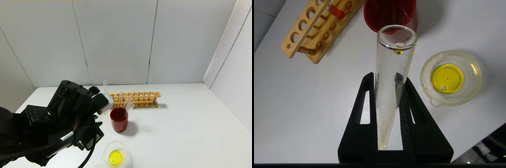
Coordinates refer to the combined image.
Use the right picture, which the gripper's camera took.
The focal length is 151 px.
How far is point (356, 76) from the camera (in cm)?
34.3
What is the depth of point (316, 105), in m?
0.39
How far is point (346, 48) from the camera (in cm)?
35.4
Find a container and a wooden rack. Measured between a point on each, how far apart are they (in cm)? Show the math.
Container: at (473, 70), depth ≈ 25.4 cm
Wooden rack: at (304, 35), depth ≈ 29.1 cm
Offset in the image plane ≈ 31.2 cm
Depth offset = 29.1 − 25.4 = 3.7 cm
Straight-line distance = √(offset in the image plane² + depth offset²) = √(31.2² + 3.7²) = 31.4 cm
